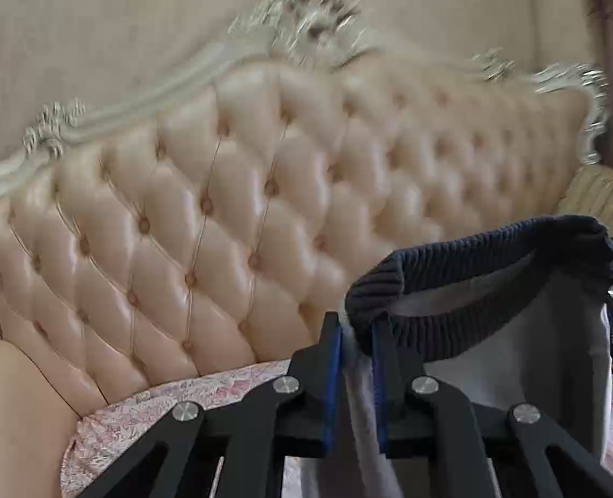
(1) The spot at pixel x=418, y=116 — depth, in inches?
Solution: The depth is 28.1 inches.
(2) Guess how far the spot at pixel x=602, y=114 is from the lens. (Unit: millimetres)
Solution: 848 millimetres, roughly.
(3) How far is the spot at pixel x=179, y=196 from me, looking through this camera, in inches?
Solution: 23.0 inches from the camera.
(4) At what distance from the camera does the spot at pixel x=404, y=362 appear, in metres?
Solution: It's 0.086 metres away.
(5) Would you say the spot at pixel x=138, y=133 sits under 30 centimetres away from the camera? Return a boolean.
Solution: False
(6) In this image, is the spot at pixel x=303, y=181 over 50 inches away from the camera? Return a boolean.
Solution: False
